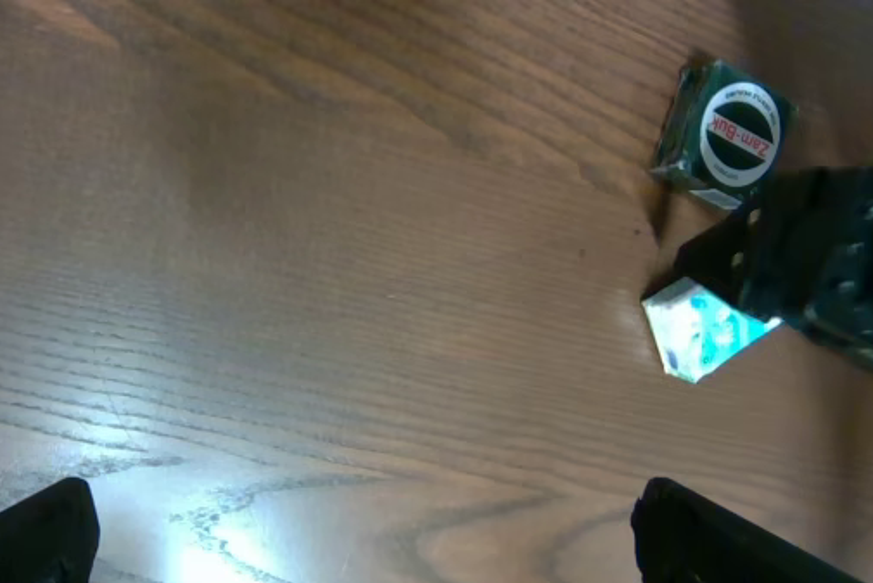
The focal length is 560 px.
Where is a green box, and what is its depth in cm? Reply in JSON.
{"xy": [730, 118], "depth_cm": 30.7}
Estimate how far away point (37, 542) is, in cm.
8.2
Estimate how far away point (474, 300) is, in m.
0.308
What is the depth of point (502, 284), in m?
0.311
